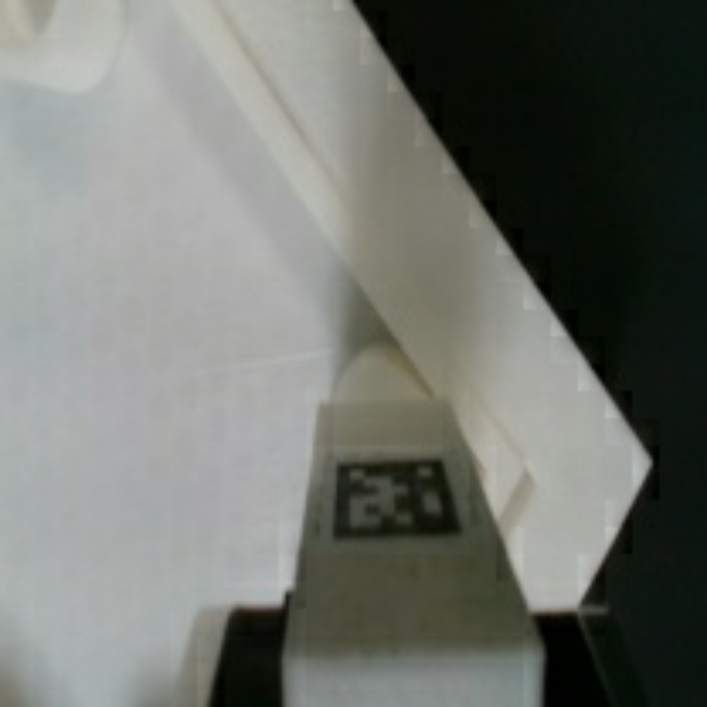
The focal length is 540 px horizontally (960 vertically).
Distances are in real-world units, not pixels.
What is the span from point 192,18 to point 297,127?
27 mm

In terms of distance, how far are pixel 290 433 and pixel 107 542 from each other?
60 mm

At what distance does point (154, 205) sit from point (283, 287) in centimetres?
3.9

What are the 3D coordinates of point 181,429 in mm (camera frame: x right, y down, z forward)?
(-51, 13, 160)

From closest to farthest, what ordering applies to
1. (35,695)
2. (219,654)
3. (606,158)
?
(219,654)
(606,158)
(35,695)

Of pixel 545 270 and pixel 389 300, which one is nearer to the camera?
pixel 389 300

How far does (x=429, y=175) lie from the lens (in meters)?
0.124

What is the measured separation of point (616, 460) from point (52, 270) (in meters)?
0.157

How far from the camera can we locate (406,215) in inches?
4.95

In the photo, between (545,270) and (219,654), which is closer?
(219,654)

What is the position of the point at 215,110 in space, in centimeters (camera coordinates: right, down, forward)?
(-3.8, -3.8, 14.9)

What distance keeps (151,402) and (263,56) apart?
0.071m

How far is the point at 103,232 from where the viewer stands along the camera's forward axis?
0.156 meters

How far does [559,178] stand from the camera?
147 mm

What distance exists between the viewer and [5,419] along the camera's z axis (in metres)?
0.165

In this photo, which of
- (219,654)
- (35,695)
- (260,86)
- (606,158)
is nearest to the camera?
(219,654)

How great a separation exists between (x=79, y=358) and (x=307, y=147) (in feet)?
0.273

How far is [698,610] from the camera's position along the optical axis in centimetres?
15.9

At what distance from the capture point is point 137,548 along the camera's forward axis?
0.542 feet

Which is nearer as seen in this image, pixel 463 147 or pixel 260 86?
pixel 260 86

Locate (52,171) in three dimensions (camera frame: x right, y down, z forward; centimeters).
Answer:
(-8.5, -2.9, 15.5)

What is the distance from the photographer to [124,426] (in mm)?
162

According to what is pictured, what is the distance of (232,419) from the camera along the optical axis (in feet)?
0.520
